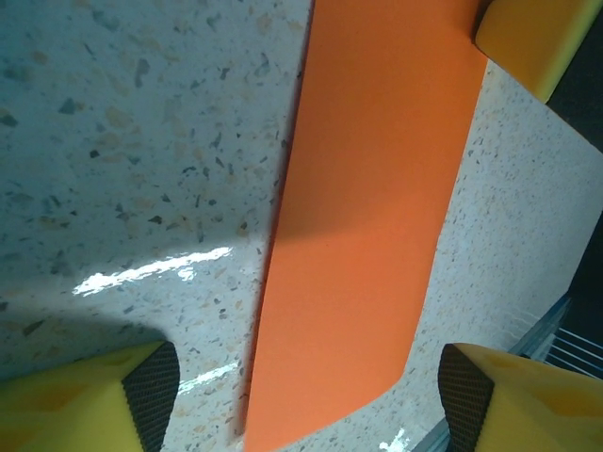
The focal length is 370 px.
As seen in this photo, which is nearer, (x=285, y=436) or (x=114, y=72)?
(x=114, y=72)

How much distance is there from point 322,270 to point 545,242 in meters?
0.311

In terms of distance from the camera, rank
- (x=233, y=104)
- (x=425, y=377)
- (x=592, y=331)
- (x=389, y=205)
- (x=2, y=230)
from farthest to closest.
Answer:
(x=592, y=331), (x=425, y=377), (x=389, y=205), (x=233, y=104), (x=2, y=230)

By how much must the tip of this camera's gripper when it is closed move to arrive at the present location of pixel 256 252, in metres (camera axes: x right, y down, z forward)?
(-0.014, -0.027, 0.008)

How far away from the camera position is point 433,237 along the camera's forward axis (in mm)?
169

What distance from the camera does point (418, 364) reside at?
222 mm

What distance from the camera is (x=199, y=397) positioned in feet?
0.347

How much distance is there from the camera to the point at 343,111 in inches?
4.10

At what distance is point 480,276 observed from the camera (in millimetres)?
244

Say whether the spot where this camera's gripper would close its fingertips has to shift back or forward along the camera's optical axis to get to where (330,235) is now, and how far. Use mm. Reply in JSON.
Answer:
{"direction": "forward", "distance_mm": 27}

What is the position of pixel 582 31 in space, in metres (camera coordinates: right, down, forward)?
(0.080, -0.055, 0.103)

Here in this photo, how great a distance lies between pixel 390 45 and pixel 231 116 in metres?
0.057

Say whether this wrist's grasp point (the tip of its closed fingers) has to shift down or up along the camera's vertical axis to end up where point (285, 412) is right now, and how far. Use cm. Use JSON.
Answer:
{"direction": "down", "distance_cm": 3.7}

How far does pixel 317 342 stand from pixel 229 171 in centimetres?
7.9

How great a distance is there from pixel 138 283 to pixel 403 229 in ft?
0.338

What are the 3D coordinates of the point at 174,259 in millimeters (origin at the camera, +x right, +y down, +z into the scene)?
(-29, 8, 85)

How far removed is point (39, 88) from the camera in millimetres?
58

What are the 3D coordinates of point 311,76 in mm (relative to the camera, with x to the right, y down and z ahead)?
(3, -38, 93)

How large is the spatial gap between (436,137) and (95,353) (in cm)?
13.0

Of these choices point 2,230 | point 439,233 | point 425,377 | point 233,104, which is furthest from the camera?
point 425,377

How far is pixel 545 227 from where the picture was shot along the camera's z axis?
1.052 ft

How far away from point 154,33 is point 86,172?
28mm

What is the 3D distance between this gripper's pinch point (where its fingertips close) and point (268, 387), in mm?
42

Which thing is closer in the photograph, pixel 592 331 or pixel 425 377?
pixel 425 377

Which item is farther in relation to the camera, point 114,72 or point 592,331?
point 592,331

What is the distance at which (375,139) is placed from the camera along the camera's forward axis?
118mm

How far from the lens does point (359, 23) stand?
0.317 ft
